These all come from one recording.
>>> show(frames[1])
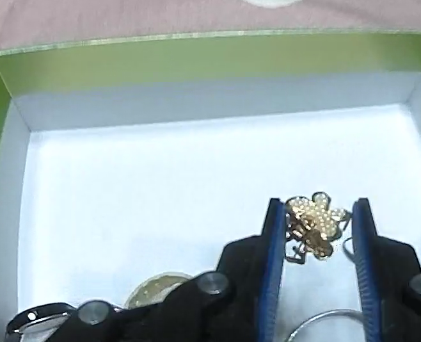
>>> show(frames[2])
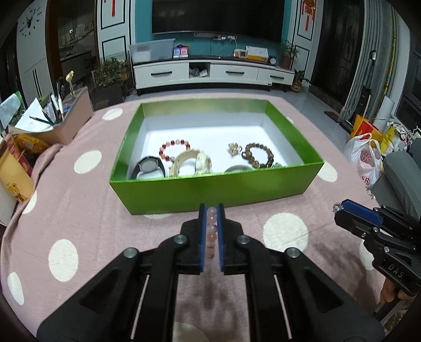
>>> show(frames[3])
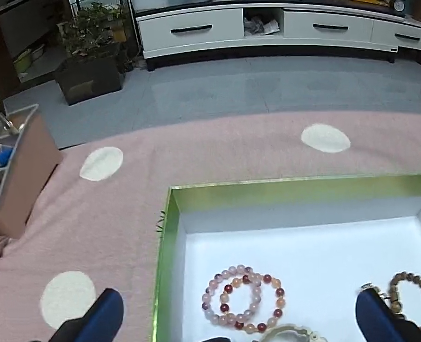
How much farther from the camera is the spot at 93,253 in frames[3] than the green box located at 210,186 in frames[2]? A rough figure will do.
116 mm
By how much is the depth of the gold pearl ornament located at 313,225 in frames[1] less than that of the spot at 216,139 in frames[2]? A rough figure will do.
192 mm
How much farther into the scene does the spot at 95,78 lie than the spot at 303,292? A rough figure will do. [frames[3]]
1279 mm
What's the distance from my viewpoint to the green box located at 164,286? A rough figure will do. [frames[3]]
195 mm
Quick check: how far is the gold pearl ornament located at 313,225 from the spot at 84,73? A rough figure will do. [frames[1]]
147 mm
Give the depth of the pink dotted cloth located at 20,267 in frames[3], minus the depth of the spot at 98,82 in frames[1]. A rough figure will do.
74 mm
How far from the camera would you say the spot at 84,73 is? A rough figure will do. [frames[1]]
207 mm
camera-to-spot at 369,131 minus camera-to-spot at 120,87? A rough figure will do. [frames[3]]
-1189 mm
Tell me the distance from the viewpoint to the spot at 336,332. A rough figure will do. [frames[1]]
189 mm
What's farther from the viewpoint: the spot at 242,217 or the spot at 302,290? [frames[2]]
The spot at 242,217
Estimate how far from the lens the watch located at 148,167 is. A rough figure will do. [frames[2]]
246 mm
